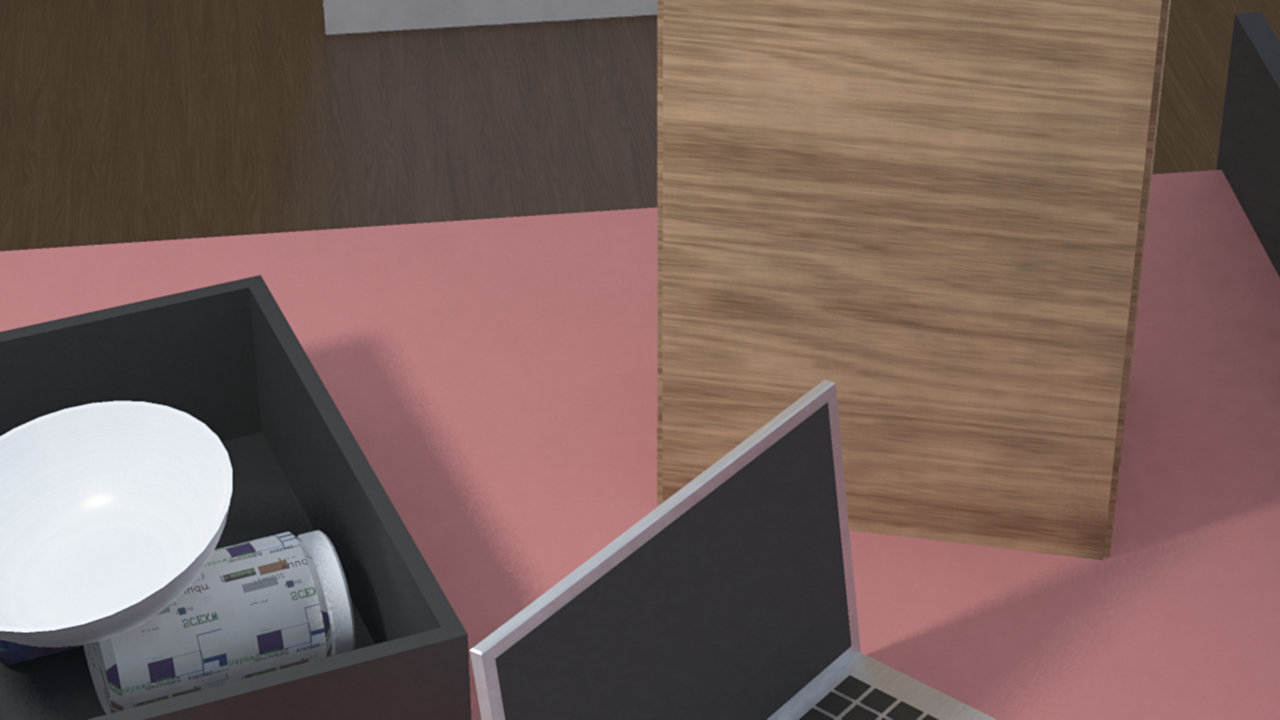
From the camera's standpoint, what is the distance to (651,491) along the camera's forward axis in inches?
80.12

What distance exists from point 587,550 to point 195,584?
0.28 meters

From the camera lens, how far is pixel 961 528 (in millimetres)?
1981

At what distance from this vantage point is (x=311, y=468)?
1.96 metres

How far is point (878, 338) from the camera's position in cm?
191.2

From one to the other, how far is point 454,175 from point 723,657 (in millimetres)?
2227

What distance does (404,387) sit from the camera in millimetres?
2134

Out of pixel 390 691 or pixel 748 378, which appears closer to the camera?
pixel 390 691

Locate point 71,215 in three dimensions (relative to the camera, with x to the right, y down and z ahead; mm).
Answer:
(-710, -180, 3860)

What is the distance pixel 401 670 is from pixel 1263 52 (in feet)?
2.92

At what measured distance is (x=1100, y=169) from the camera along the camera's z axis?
1.81 m

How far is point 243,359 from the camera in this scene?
2.05 m

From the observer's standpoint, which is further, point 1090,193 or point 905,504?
point 905,504

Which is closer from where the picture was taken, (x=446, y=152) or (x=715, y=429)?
(x=715, y=429)

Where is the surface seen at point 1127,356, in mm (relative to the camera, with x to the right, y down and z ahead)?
(298, -2, 1888)

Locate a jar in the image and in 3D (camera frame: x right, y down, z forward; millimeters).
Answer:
(232,623), at (-239, 154, 1811)

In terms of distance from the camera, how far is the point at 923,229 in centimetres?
186.1

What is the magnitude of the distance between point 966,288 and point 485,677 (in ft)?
1.47
